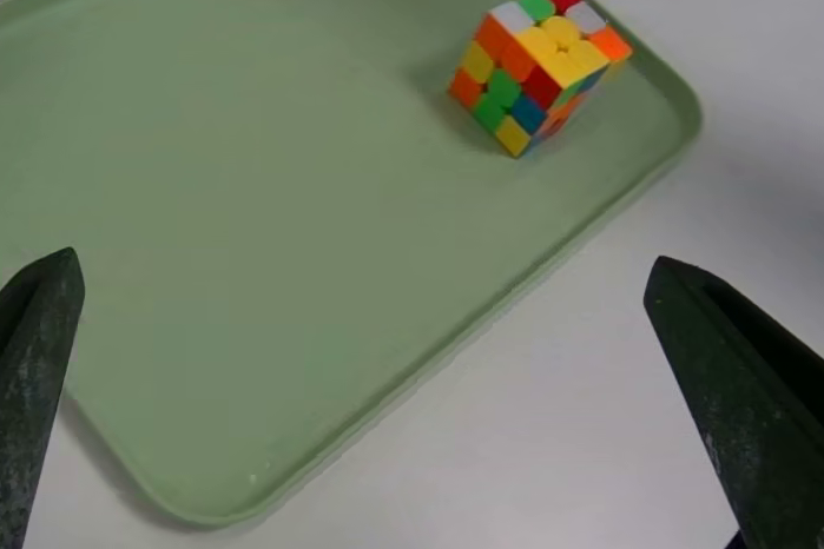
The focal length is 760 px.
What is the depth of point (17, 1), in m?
0.370
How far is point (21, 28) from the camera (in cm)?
37.5
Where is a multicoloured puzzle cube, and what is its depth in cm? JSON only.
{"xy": [547, 50], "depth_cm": 36.2}
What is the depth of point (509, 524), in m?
0.315
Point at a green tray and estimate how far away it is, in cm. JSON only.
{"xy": [186, 117], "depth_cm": 37.2}
